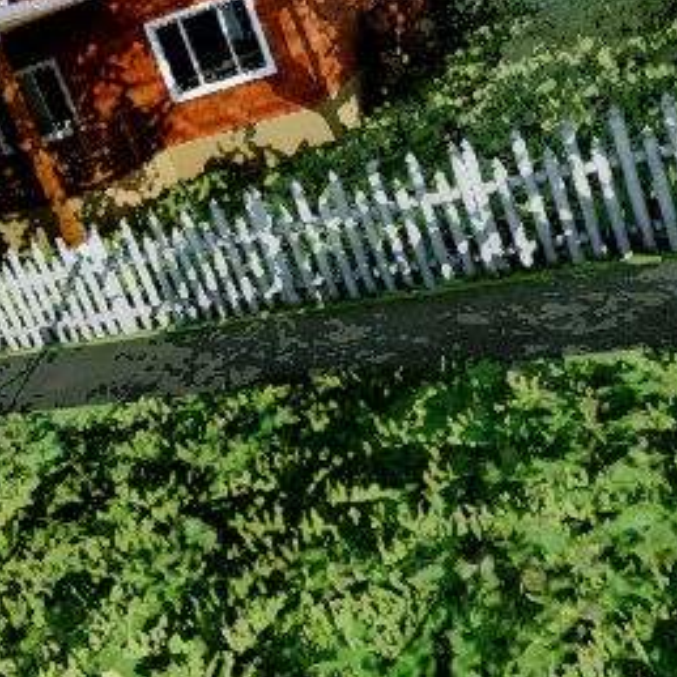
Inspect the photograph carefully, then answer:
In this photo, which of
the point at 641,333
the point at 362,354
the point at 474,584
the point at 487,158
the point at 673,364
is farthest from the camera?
the point at 487,158

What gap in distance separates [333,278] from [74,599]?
3645 millimetres

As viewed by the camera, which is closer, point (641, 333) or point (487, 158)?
point (641, 333)

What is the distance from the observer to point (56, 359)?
29.6 ft

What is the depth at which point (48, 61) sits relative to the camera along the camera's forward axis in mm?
13734

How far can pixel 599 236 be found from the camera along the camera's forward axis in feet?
22.6

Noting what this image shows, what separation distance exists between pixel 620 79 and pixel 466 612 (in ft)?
29.6

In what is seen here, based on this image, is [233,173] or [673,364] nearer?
[673,364]

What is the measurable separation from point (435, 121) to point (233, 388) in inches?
253

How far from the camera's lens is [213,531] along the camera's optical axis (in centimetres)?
555

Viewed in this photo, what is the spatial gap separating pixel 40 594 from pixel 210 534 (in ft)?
3.84

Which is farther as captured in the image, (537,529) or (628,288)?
(628,288)

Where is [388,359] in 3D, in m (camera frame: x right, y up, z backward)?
(0.36, -0.11, -6.66)

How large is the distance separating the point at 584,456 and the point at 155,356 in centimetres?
447

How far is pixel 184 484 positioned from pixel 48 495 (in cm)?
116

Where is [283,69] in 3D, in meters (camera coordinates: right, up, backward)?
(-0.86, 4.24, -12.55)

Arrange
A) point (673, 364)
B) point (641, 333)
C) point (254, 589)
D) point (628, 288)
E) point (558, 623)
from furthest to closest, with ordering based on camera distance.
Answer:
point (628, 288), point (641, 333), point (673, 364), point (254, 589), point (558, 623)

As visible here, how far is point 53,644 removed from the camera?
5119 millimetres

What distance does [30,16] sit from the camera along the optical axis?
11.7 meters

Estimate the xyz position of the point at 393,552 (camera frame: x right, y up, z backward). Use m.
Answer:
(0.27, -1.11, -4.90)

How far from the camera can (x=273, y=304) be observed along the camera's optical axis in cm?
822

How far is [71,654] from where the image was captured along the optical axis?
199 inches

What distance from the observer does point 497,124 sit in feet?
35.3
